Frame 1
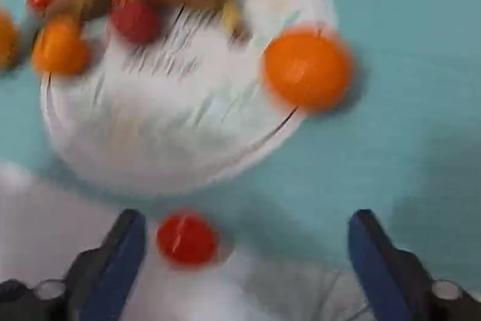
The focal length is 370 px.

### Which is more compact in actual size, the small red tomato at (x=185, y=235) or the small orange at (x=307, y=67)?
The small red tomato.

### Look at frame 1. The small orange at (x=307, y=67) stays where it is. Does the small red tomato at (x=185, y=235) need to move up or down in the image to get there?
Up.

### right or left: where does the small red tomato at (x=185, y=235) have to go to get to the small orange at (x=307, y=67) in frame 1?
Right.

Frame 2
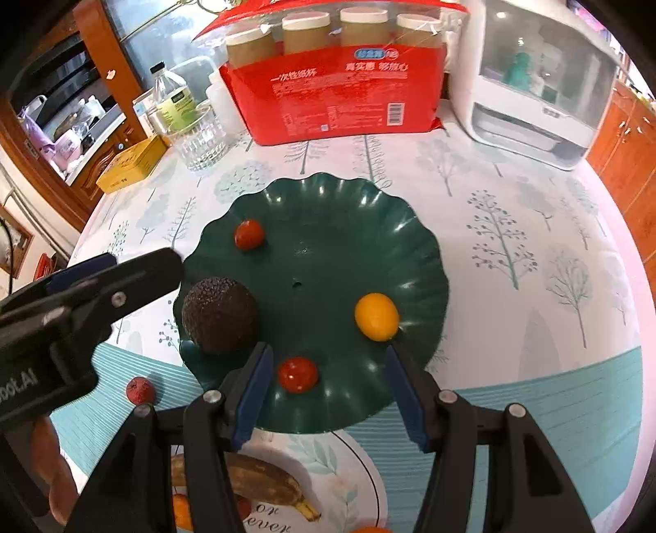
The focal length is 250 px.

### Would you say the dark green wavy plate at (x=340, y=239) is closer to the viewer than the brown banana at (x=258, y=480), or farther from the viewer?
Farther.

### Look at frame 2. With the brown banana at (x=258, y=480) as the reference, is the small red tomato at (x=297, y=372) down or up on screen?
Up.

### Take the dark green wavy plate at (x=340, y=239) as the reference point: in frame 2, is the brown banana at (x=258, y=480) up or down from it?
Down.

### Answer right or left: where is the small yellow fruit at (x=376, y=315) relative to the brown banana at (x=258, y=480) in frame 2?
Right.

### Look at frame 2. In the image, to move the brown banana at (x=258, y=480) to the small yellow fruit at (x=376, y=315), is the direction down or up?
Up.

